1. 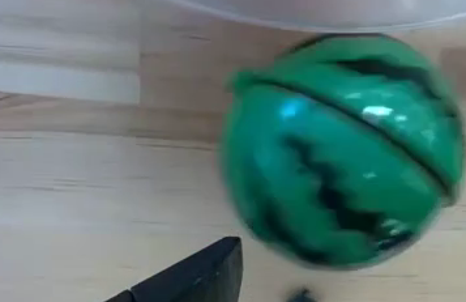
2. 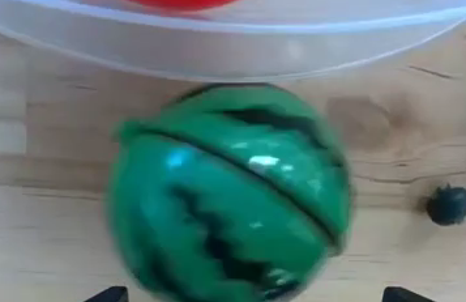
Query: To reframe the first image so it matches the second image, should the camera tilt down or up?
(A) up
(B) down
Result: (A) up
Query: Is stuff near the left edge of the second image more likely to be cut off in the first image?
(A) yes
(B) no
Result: (B) no
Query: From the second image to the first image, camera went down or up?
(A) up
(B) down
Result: (B) down
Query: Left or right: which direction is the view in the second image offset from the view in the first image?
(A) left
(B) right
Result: (B) right
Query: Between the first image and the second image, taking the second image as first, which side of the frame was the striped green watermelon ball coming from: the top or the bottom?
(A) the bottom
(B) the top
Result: (A) the bottom
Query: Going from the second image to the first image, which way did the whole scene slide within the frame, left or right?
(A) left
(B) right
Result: (B) right
